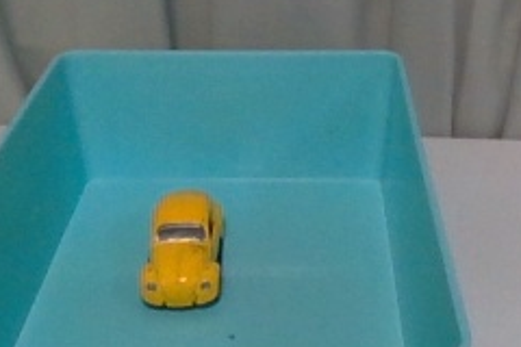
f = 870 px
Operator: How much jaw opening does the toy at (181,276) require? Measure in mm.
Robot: 42 millimeters.
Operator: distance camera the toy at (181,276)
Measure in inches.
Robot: 19.6 inches.
